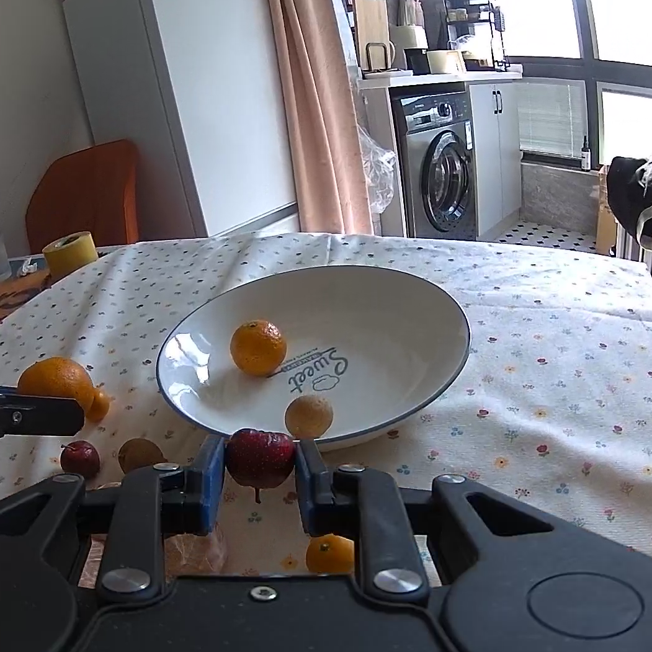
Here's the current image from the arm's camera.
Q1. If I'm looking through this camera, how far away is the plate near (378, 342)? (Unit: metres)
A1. 0.329 m.

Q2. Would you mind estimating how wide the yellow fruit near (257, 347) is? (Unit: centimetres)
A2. 3.8 cm.

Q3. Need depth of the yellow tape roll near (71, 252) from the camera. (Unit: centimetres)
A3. 62.8 cm.

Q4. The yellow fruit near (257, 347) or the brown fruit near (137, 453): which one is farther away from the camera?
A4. The yellow fruit.

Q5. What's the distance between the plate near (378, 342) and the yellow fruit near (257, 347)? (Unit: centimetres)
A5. 8.8 cm.

